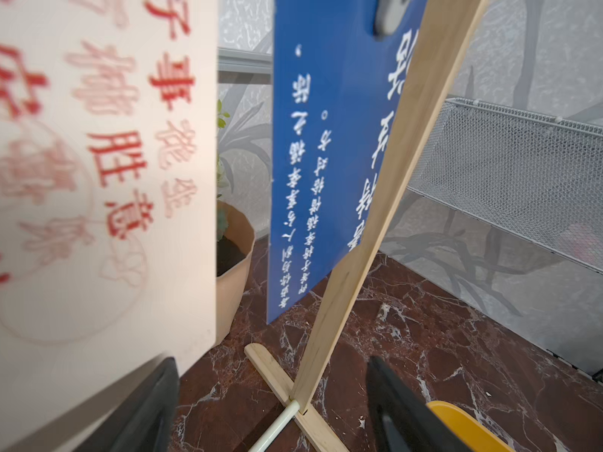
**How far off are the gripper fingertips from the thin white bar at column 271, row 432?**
Approximately 12.2 in.

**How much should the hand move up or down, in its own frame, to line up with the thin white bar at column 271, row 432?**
Down by 11.3 in.

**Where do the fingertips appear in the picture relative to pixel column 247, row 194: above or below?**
Below.

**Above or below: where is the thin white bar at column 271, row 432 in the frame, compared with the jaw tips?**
Below.

